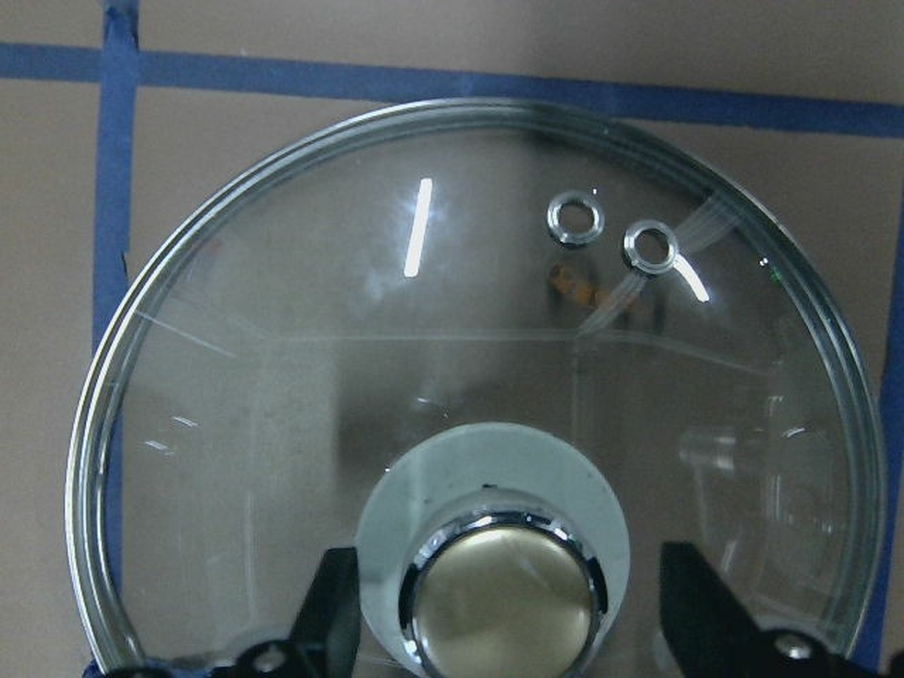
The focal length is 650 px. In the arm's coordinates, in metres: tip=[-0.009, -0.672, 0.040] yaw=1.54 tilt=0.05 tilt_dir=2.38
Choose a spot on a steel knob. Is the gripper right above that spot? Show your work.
Steel knob: pixel (497, 595)
Where the gripper would land: (506, 575)
Gap right in the picture ~ -0.004 m
Gap up in the picture ~ 0.006 m (as if seen from straight overhead; perspective puts the point's pixel below the landing spot)
Picture right, in the arm's axes = (cos(yaw), sin(yaw)) = (cos(1.54), sin(1.54)) = (0.031, 1.000)
Picture up, in the arm's axes = (-sin(yaw), cos(yaw)) = (-1.000, 0.031)
Move = gap right * picture right + gap up * picture up = -0.004 * (0.031, 1.000) + 0.006 * (-1.000, 0.031) = (-0.006, -0.004) m
Goal = tip + move = (-0.009, -0.672) + (-0.006, -0.004) = (-0.015, -0.676) m
Distance to move = sqrt((-0.006)**2 + (-0.004)**2) = 0.007 m
Lined up (within 0.02 m)? 0.007 < 0.02, so yes
